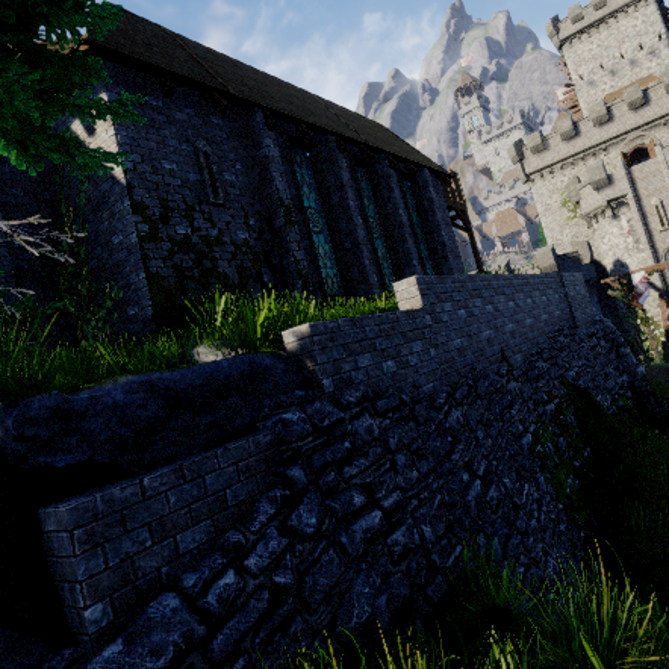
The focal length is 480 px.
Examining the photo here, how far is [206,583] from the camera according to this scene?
4.43 meters

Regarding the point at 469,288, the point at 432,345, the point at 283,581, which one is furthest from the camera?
the point at 469,288

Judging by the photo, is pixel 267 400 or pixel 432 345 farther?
pixel 432 345

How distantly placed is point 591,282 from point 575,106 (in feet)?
111

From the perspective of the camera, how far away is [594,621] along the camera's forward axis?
404 centimetres

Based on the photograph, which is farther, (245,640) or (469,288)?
(469,288)

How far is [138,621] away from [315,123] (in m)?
13.8

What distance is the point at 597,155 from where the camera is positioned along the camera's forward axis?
4111cm

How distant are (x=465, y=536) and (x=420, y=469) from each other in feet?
3.95

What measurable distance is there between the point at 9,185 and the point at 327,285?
764cm

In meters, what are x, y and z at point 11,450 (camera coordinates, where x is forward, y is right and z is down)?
(4.25, -2.51, 0.89)

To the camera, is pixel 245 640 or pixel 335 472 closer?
pixel 245 640

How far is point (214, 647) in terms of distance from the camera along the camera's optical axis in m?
4.15

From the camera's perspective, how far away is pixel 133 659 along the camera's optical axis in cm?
386

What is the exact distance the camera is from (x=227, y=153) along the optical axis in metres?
12.3

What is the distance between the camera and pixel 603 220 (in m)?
39.3

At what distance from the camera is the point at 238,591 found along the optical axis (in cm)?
447

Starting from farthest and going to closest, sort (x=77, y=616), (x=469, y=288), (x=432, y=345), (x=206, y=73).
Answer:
(x=206, y=73)
(x=469, y=288)
(x=432, y=345)
(x=77, y=616)

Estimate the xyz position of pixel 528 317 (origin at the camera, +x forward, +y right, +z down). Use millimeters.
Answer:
(12752, 5379, -492)

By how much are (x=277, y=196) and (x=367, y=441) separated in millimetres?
8342

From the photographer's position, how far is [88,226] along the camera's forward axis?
34.1 feet

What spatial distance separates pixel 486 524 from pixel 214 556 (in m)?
4.65

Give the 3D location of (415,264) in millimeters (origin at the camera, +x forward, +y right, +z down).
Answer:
(17221, 2995, -2586)
